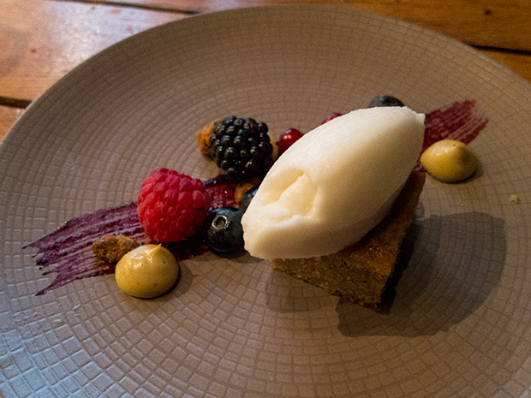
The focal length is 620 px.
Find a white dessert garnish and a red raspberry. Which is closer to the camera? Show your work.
White dessert garnish: at (334, 184), depth ≈ 16.6 cm
Red raspberry: at (172, 205), depth ≈ 19.4 cm
Compare the depths: 16.6 < 19.4
Closer to the camera: white dessert garnish
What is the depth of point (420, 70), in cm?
23.4
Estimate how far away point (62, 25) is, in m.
0.272
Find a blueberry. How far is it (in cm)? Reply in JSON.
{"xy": [224, 232], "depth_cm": 19.5}
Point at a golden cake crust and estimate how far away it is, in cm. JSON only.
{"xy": [363, 256], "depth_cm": 17.8}
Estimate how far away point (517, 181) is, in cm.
20.3
